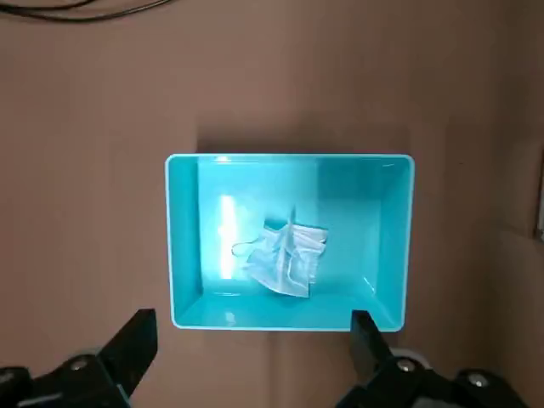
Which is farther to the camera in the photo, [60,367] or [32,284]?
[32,284]

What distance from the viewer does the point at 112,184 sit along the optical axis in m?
0.537

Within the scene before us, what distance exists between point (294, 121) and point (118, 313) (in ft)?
1.441

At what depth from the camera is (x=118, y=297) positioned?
0.562 meters

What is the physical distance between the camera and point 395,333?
55.9 centimetres

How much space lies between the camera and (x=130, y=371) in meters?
0.116

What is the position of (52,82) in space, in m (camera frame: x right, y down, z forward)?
(-0.350, -0.201, 0.517)

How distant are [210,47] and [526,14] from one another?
0.476 metres

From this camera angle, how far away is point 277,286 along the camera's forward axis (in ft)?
1.569

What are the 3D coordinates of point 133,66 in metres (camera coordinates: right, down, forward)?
(-0.218, -0.222, 0.512)

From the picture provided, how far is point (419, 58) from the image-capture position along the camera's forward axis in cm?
50.1

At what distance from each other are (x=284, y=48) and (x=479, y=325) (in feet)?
1.832

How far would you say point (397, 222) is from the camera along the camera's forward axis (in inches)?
18.36

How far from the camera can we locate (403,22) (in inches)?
19.46

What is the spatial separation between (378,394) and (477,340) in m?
0.606

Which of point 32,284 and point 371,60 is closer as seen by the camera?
point 371,60

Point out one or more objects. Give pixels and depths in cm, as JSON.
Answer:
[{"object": "small bunched blue fabric mask", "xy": [285, 259], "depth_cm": 48.9}]

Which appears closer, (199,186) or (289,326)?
(289,326)
